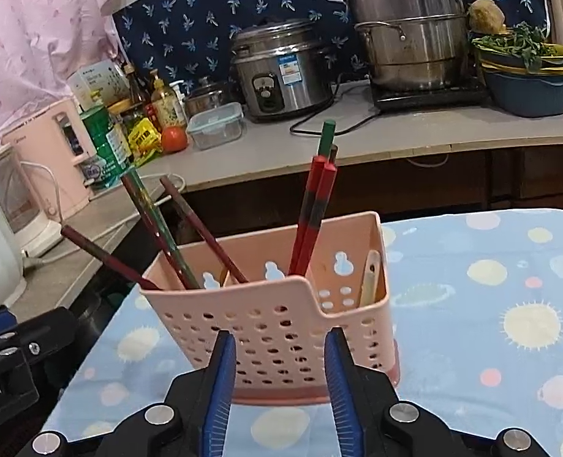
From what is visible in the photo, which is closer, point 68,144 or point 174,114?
point 68,144

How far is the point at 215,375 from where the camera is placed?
0.308ft

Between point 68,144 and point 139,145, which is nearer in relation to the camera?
point 68,144

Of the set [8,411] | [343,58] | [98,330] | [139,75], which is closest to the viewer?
[8,411]

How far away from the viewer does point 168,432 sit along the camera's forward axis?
0.07 m

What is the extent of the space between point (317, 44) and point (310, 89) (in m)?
0.13

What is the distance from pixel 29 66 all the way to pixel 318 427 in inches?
42.86

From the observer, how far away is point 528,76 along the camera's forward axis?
592 millimetres

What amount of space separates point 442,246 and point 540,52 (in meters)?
0.51

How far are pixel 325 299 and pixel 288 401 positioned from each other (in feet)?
0.32

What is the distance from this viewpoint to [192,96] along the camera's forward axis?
3.685ft

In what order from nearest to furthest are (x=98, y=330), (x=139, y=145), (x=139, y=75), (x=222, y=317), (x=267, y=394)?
(x=222, y=317)
(x=267, y=394)
(x=98, y=330)
(x=139, y=145)
(x=139, y=75)

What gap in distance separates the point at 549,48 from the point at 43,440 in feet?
2.92

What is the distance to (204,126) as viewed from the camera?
901mm

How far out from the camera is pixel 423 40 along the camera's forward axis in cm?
71.8

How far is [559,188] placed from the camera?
72.4 cm

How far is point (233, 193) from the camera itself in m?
0.90

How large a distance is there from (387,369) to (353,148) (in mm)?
495

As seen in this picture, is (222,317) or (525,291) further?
(525,291)

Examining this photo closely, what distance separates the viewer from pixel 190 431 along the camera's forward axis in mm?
73

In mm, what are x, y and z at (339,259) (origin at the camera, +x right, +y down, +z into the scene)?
(46, 24, 302)

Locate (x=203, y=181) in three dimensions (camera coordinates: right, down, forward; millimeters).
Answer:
(-157, -96, 757)

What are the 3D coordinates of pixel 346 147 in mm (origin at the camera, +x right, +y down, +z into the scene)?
(126, -158, 721)
